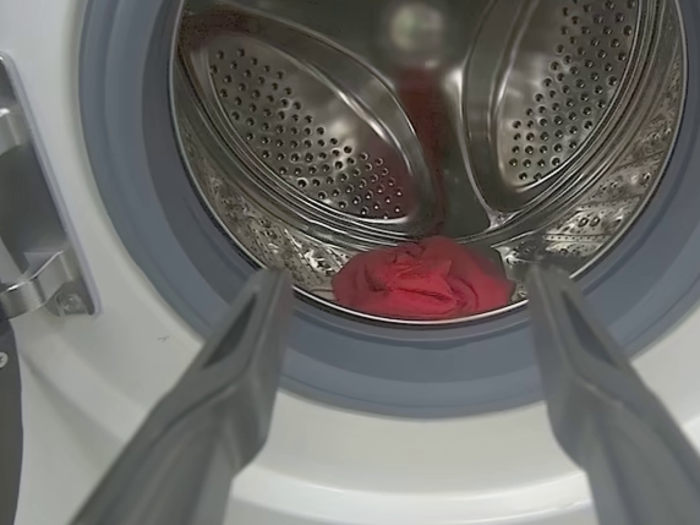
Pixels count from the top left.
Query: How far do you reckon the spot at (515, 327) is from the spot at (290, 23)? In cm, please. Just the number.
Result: 40.1
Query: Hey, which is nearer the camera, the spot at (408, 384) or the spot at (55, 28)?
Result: spot at (55, 28)
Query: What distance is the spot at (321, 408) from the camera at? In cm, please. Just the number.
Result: 39.2
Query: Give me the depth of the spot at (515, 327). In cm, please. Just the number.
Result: 41.1
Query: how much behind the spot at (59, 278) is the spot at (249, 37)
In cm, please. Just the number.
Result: 30.5
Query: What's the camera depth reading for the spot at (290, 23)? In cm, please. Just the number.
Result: 62.5
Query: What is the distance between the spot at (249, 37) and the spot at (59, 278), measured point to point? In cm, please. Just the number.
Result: 39.3
